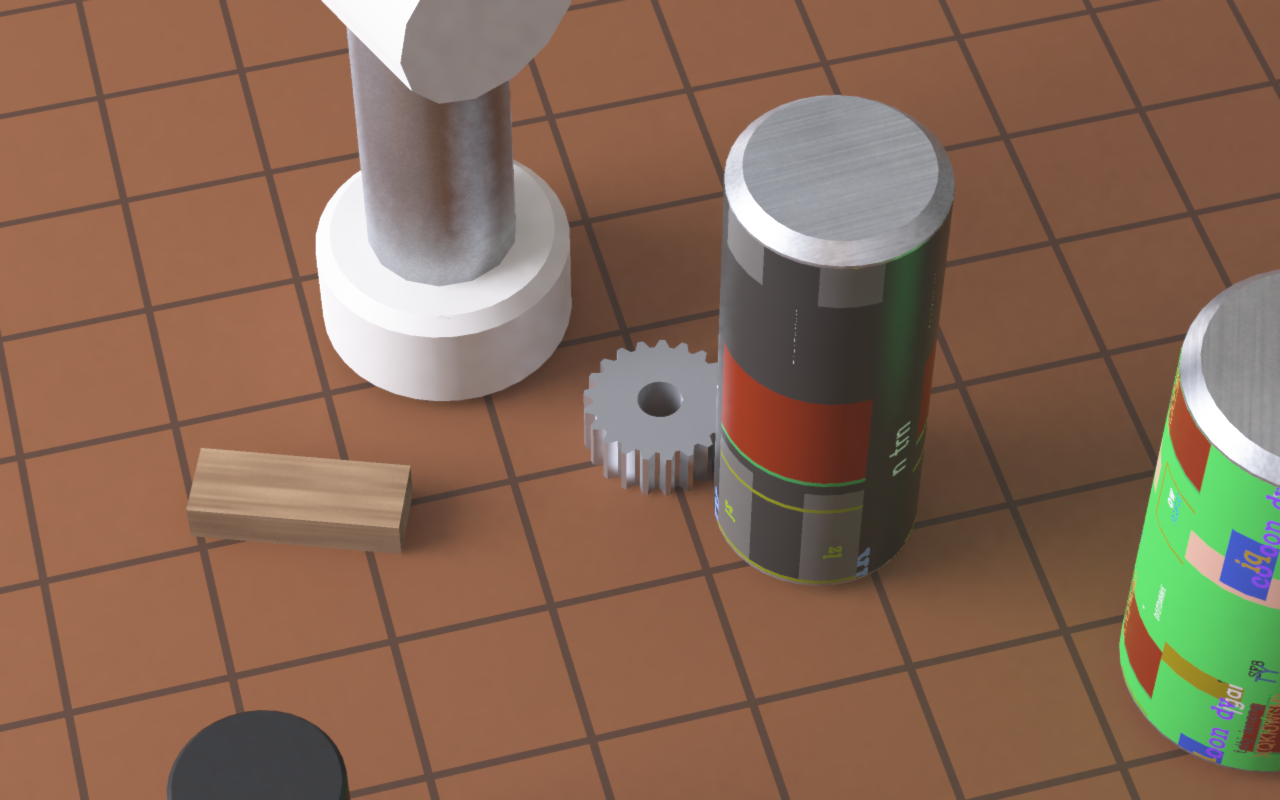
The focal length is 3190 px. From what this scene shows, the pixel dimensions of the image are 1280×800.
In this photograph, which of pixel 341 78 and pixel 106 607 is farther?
pixel 341 78

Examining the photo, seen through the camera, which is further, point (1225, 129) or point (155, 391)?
point (1225, 129)

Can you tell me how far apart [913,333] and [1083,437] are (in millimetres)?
120

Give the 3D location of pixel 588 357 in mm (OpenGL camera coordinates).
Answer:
(-14, 12, -869)

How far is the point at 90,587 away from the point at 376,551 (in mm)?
74

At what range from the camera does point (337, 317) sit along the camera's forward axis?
84.9cm

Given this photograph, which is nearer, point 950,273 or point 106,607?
point 106,607

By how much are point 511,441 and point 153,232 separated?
12.6cm

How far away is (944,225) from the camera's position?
72.9cm

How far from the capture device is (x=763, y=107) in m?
0.926

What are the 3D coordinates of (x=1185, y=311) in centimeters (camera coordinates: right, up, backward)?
(15.0, 2.4, -87.9)

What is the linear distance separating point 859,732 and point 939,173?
0.150m

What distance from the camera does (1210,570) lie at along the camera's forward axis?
2.399 feet

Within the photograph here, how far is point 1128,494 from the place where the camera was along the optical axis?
84.0 centimetres

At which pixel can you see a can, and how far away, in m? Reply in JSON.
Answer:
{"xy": [827, 334], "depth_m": 0.737}

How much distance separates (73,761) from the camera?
0.789 m

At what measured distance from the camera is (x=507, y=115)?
2.652 feet

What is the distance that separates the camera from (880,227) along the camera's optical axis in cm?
72.0
